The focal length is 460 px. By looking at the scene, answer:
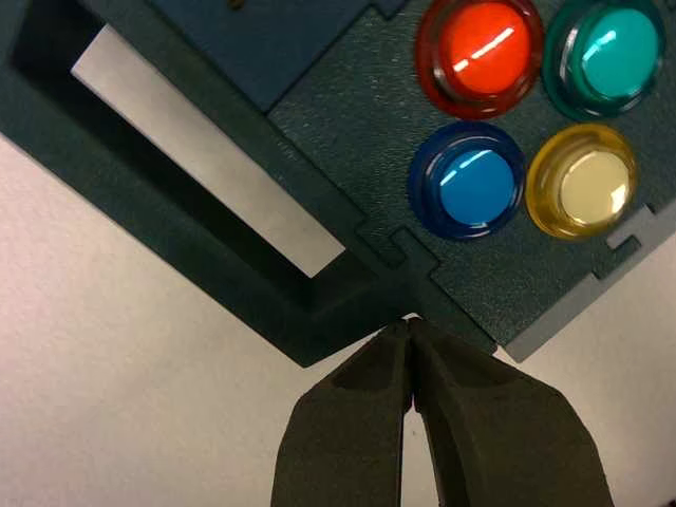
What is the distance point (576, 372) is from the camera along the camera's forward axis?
255 mm

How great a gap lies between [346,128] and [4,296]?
194mm

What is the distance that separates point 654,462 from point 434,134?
0.306 m

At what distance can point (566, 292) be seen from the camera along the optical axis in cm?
13.7

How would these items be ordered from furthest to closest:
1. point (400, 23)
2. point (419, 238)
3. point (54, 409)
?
point (54, 409), point (419, 238), point (400, 23)

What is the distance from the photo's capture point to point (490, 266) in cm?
13.1

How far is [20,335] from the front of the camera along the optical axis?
22.7cm

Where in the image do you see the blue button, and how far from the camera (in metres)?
[474,188], 0.112 metres

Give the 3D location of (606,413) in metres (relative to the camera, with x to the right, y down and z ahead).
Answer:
(0.166, 0.099, 0.267)

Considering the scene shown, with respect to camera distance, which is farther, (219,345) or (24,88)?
(219,345)

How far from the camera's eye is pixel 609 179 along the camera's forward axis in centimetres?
11.3

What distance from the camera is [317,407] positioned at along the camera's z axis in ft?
0.268

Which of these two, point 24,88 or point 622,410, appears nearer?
point 24,88

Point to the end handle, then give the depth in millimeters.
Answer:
[195,210], 123 millimeters

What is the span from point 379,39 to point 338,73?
0.012m

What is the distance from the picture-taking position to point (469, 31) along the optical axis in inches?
3.87

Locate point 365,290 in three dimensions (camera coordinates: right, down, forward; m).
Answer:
(0.008, 0.011, 0.131)

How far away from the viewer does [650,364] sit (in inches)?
10.11

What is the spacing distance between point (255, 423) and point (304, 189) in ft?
0.584
